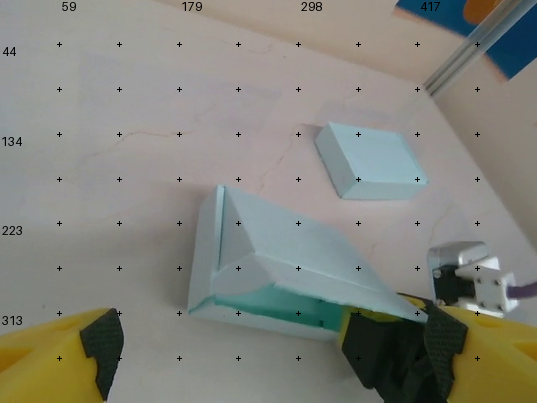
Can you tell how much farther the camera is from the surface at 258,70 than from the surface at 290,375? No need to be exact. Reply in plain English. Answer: Roughly 25 centimeters.
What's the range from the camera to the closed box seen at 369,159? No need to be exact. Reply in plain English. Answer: Estimated at 46 centimeters.
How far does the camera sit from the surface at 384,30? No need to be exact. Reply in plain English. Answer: Depth: 69 centimeters.
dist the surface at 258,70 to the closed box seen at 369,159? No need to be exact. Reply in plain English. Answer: Looks like 23 centimeters.
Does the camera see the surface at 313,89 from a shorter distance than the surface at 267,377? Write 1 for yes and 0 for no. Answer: 0
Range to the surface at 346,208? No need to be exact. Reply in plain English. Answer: Roughly 44 centimeters from the viewpoint.
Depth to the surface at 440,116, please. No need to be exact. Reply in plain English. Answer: Its depth is about 78 centimeters.
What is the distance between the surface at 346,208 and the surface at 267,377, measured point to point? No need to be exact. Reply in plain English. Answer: I get 24 centimeters.
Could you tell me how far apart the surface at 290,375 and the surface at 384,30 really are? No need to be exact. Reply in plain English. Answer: Looks like 69 centimeters.
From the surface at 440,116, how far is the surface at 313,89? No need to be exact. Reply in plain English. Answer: It comes to 38 centimeters.
